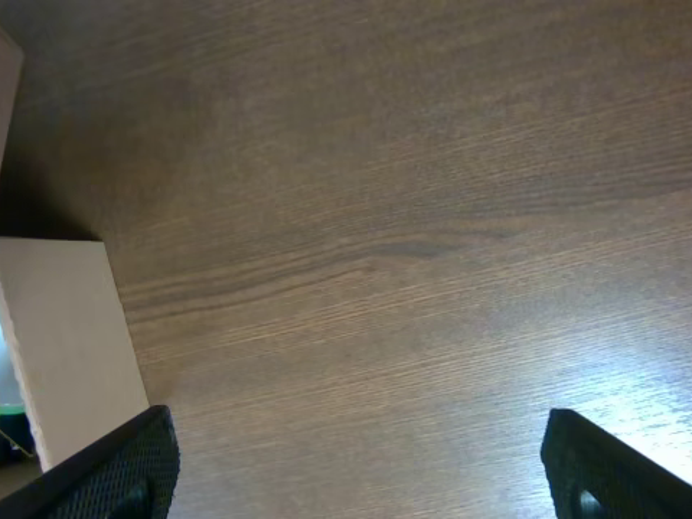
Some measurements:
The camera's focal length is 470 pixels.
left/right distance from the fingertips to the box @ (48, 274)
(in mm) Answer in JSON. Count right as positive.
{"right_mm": -189}
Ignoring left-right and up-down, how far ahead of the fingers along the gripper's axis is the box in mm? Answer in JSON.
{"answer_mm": 175}
